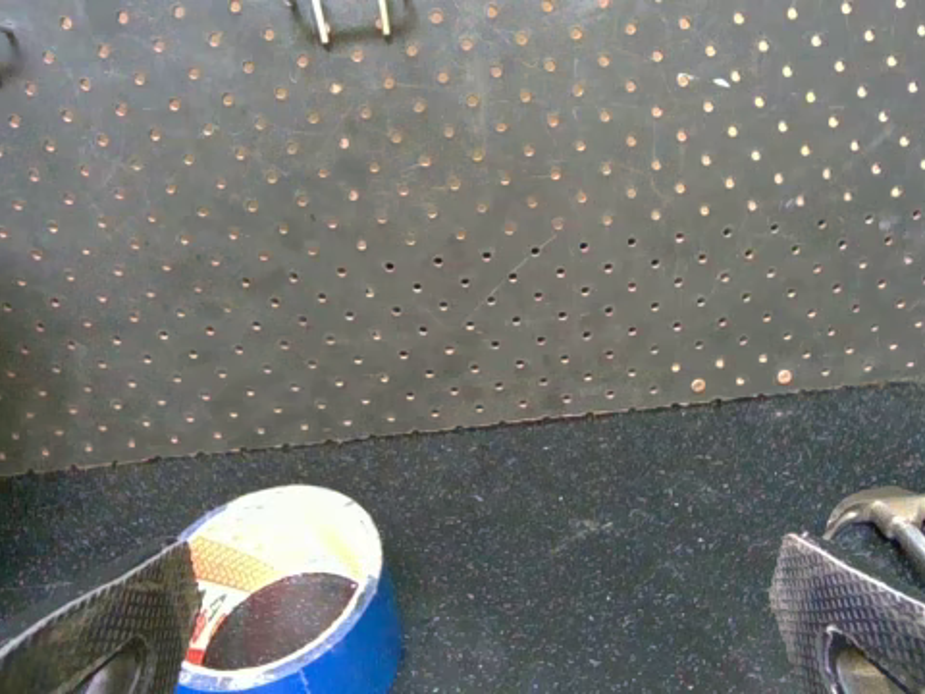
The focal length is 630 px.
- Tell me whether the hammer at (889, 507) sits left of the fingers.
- no
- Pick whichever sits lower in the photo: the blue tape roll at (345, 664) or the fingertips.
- the blue tape roll at (345, 664)
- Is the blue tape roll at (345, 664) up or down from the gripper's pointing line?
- down
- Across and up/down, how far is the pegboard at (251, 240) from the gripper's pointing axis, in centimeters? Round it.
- left: 13 cm, down: 3 cm
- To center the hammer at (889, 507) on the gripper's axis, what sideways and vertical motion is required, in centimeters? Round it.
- right: 17 cm, down: 12 cm
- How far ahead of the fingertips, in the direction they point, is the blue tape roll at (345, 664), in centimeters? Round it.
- approximately 6 cm
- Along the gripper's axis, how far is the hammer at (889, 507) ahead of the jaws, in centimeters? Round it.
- approximately 14 cm
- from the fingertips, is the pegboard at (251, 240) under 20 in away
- yes
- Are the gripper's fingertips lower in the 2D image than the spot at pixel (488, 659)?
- no
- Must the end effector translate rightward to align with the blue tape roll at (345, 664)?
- no
